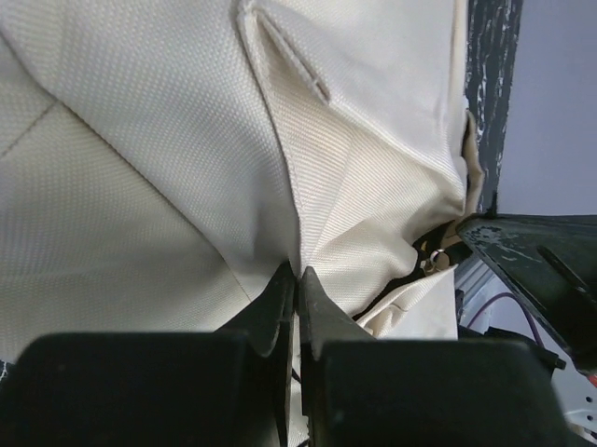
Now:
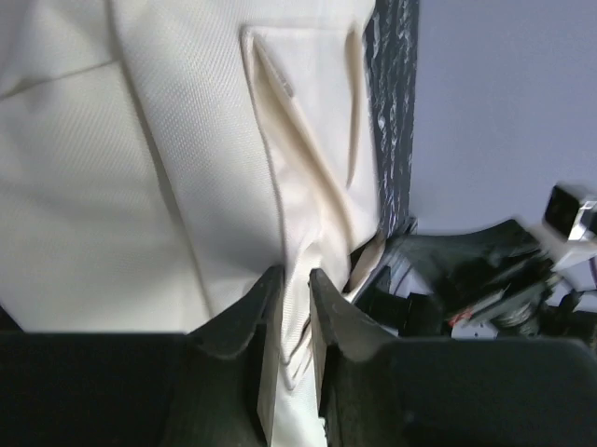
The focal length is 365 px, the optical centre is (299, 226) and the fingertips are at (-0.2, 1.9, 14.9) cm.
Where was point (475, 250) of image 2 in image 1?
out of view
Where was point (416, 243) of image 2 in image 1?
[511, 227]
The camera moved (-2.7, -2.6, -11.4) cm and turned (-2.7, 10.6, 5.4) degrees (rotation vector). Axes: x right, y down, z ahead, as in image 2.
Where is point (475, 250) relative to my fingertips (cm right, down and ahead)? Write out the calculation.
Same point in image 1: out of view, so can't triangulate
Estimated depth ≈ 30.7 cm
Right of the camera = (x - centre x) * depth / focal length = (475 - 299) * 30.7 / 365 = 14.8 cm
Down from the camera = (y - centre y) * depth / focal length = (250 - 226) * 30.7 / 365 = 2.0 cm
From the fingertips = (right, down, depth) - fingertips = (14.8, 2.0, 30.7) - (-0.2, 1.9, 14.9) = (15.0, 0.1, 15.8) cm
Between the fingers? no
